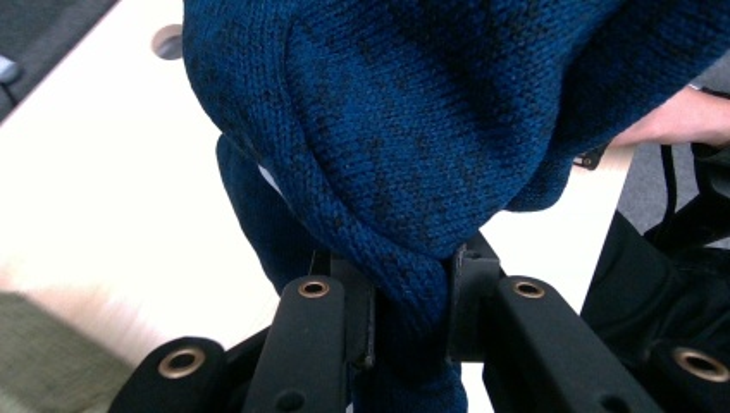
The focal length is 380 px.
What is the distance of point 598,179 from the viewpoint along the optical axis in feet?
1.307

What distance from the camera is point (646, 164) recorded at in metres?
1.184

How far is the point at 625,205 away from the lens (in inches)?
45.01

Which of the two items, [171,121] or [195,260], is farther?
[171,121]

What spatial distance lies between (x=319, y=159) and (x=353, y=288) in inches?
1.14

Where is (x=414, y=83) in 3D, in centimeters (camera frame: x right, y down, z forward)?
(1.0, -2.6, 7.9)

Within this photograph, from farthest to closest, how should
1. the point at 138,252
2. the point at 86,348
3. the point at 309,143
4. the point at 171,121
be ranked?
the point at 171,121 → the point at 138,252 → the point at 86,348 → the point at 309,143

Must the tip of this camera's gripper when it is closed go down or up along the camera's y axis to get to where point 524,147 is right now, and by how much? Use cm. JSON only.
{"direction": "up", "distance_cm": 2.0}

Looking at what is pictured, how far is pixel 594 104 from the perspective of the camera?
0.326 feet

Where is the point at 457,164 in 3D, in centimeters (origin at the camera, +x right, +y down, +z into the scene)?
(1.9, -0.9, 7.9)

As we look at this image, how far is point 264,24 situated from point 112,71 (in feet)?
1.401

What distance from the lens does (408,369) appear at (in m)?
0.088

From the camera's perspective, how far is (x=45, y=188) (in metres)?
0.361

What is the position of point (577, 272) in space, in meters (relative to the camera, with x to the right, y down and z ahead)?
(0.211, 0.066, 0.370)

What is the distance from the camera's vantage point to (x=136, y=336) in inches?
12.96

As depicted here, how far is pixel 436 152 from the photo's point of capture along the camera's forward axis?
78 millimetres

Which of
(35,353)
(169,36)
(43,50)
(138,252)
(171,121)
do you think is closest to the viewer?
(35,353)

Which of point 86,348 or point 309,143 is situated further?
point 86,348

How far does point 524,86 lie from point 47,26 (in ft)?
5.930

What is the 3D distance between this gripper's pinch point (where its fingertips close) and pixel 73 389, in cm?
27.8

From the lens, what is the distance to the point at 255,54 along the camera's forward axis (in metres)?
0.074

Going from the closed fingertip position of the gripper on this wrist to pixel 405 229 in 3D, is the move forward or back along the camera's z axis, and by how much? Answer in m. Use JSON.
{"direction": "back", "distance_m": 0.036}

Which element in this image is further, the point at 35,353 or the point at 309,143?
the point at 35,353

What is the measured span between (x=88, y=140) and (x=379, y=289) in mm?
417

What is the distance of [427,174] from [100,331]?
371 millimetres

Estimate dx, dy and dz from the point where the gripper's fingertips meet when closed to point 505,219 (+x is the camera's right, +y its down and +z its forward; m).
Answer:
(0.134, 0.005, 0.268)

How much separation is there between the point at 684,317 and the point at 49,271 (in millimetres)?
657
